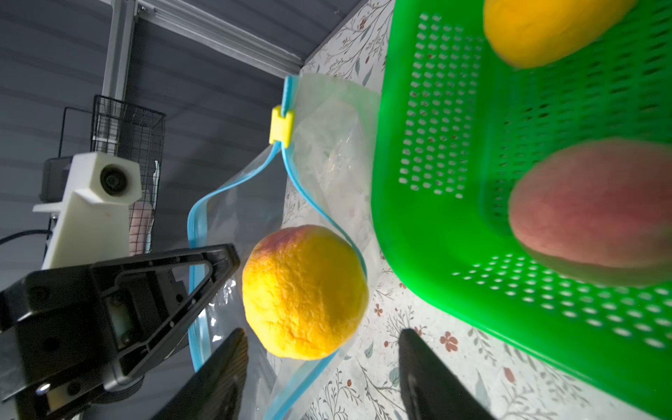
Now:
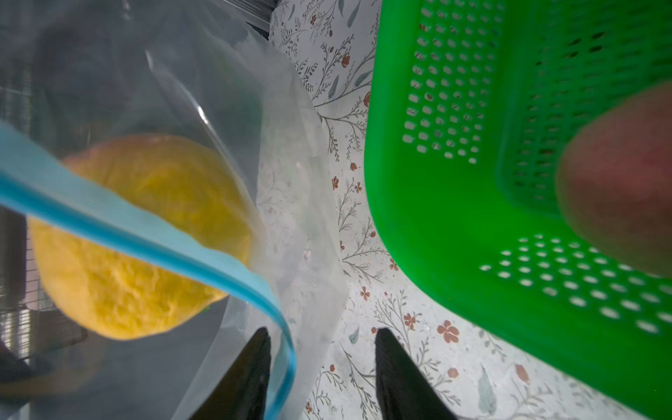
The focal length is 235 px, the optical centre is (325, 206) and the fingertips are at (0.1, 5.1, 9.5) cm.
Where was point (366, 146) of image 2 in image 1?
[372, 185]
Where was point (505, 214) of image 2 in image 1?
[486, 238]
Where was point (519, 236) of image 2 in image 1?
[494, 254]
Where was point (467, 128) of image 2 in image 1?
[453, 171]
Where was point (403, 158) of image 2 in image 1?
[399, 194]
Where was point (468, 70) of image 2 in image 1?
[450, 129]
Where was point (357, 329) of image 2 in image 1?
[372, 344]
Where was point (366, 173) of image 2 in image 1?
[372, 206]
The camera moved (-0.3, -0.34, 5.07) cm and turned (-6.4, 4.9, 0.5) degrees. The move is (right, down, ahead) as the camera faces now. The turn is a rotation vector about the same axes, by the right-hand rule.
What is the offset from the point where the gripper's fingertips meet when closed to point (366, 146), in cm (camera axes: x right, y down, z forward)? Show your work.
Match in image 1: (372, 185)
Lens distortion: small
Corrected for the turn = (372, 185) rotated by (6.4, -4.9, -0.5) degrees = (352, 158)
Shift in x = 352 - 366 = -14 px
Pixels from centre = 352 - 325 = 27 px
Depth = (focal length * move right - pixels from centre * move ahead) / shift = (235 * (-0.3) - 27 * 5.07) / (-14) = (-70.5 - 136.89) / (-14) = -207.39 / (-14) = 14.8 cm
Right of the camera ≈ 2.6 cm
Down from the camera ≈ -3.5 cm
Offset = (right, down, depth) - fingertips = (2.6, -3.5, 14.8) - (0.1, 5.1, 9.5) = (2.5, -8.6, 5.3) cm
Between the fingers? no
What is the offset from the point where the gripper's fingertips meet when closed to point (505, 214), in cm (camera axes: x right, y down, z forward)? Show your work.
Match in image 1: (486, 238)
Lens distortion: small
Corrected for the turn = (486, 238) rotated by (6.4, -4.9, -0.5) degrees = (457, 209)
Shift in x = 457 - 505 = -48 px
Pixels from centre = 457 - 325 = 132 px
Depth = (focal length * move right - pixels from centre * move ahead) / shift = (235 * (-0.3) - 132 * 5.07) / (-48) = (-70.5 - 669.24) / (-48) = -739.74 / (-48) = 15.4 cm
Right of the camera = (x - centre x) * depth / focal length = (505 - 325) * 15.4 / 235 = 11.8 cm
Down from the camera = (y - centre y) * depth / focal length = (214 - 206) * 15.4 / 235 = 0.5 cm
Offset = (right, down, depth) - fingertips = (11.8, 0.5, 15.4) - (0.1, 5.1, 9.5) = (11.7, -4.6, 5.9) cm
Between the fingers? no
